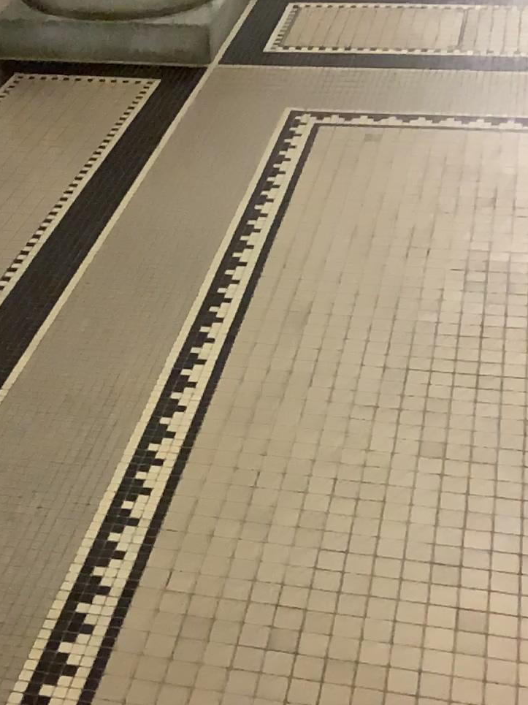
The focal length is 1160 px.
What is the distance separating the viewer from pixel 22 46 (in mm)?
3774

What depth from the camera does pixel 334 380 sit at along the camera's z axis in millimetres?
2259

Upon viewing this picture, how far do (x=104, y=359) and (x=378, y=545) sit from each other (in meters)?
0.75

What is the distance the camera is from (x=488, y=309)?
245cm

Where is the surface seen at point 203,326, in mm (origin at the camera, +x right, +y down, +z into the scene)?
(-128, -55, 2439)

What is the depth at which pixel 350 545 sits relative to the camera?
73.7 inches

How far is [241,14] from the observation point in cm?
409

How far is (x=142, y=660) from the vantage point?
5.51 ft

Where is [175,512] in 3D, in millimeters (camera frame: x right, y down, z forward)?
(-149, 270, 1950)

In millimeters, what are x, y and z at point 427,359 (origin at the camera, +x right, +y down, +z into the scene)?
(323, 14, 2311)

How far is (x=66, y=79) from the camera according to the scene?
372cm

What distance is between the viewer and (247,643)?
1702 millimetres

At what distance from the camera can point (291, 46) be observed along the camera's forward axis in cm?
382
